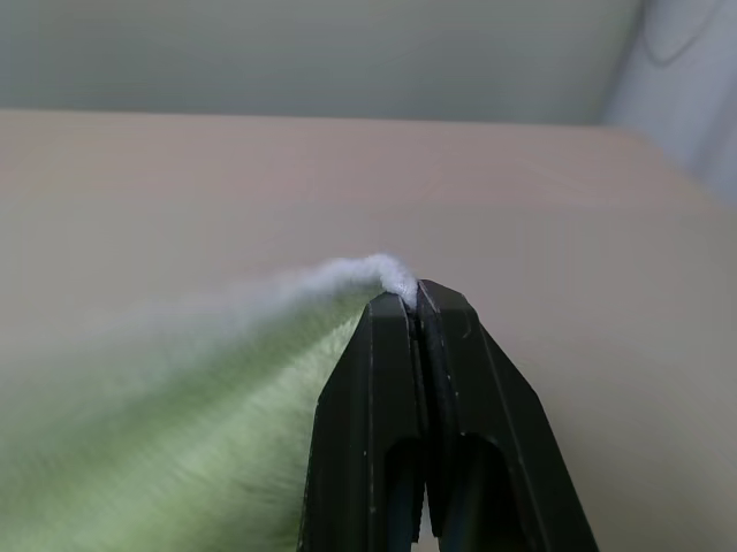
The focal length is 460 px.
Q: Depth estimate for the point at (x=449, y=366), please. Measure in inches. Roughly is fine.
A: It's about 3 inches away.
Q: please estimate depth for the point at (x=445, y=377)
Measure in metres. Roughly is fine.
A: Depth: 0.07 metres.
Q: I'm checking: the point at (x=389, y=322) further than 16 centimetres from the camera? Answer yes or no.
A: No
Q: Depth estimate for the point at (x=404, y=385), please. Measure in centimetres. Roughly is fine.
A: Depth: 7 centimetres.
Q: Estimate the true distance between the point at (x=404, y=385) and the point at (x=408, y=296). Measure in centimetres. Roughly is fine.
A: 3 centimetres
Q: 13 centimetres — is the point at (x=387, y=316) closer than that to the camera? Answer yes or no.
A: Yes
